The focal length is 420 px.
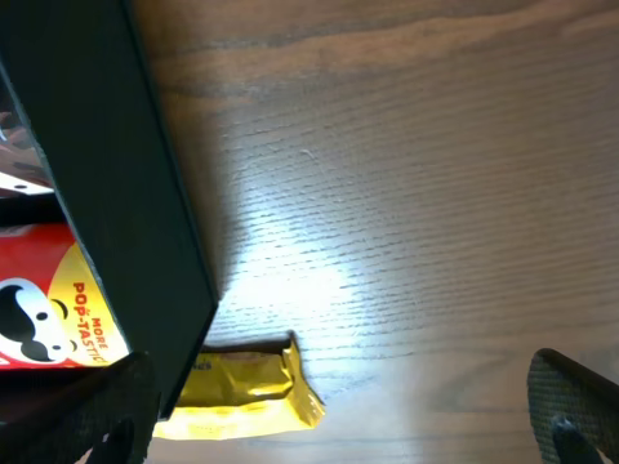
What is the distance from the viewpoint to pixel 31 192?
0.161 m

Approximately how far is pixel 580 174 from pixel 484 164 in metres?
0.049

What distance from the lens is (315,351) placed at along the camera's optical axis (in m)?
0.260

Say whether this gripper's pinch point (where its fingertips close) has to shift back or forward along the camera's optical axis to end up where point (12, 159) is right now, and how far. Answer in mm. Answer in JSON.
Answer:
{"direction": "forward", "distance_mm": 46}

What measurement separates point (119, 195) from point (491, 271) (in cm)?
18.7

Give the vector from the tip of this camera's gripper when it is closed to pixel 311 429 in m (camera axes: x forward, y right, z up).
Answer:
(0.198, -0.004, -0.104)

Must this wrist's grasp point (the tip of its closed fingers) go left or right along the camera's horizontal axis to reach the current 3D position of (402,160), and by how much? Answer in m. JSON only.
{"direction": "right", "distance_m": 0.039}

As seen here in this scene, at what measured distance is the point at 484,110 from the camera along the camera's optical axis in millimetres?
187

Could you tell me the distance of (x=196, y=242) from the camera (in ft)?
0.737

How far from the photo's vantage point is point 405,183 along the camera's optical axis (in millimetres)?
206

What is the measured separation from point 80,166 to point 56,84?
0.026 metres

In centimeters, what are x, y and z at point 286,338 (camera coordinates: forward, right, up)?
(25.7, -1.3, -6.5)

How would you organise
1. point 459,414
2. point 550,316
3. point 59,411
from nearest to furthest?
point 59,411, point 550,316, point 459,414

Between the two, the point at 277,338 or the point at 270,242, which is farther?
the point at 277,338

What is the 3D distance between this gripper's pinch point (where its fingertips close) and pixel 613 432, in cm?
5.3

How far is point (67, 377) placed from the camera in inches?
8.06

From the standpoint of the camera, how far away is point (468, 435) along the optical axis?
0.934 feet

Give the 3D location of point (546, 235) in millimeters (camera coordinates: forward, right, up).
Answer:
(212, 125, -2)

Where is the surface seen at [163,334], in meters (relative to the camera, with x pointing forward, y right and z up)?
(0.183, -0.062, -0.044)

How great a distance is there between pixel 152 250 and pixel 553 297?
0.698 feet

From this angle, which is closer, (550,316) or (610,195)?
(610,195)

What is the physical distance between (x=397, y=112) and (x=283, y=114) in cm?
5.3

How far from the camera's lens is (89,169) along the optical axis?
0.480 ft

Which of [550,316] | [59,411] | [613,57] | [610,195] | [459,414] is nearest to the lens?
[59,411]

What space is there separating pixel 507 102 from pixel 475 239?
7.1 centimetres

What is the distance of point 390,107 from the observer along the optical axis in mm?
190

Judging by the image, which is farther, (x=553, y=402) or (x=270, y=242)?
(x=270, y=242)
